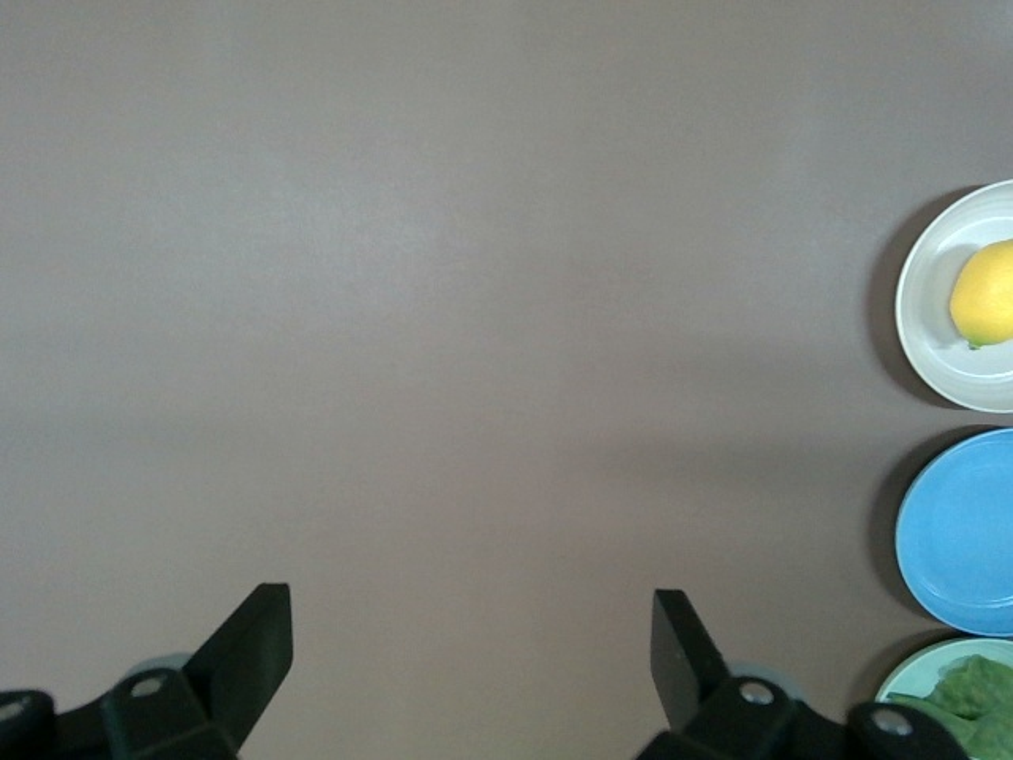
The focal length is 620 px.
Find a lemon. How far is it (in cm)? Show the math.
Location: (985, 293)
Edges: (980, 249), (980, 345)
Span in the image = 345 - 249 = 96 px
Actual span ~ 8.0 cm
Depth = focal length * actual span / span in the image = 620 * 8.0 / 96 = 51.7 cm
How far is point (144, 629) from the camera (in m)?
0.631
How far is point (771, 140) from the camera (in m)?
0.531
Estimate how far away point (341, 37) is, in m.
0.536
